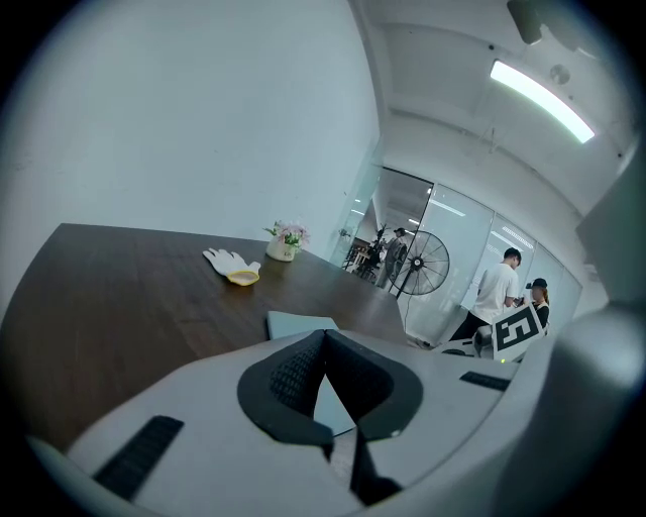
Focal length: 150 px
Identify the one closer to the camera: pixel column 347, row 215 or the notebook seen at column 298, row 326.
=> the notebook seen at column 298, row 326
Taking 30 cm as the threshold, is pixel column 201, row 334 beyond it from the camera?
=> no
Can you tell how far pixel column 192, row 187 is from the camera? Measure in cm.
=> 42.0 cm
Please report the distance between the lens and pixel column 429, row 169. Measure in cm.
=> 229.5 cm
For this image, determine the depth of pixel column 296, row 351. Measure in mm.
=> 75 mm
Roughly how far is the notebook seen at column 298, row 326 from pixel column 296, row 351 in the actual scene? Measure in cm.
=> 22.1 cm
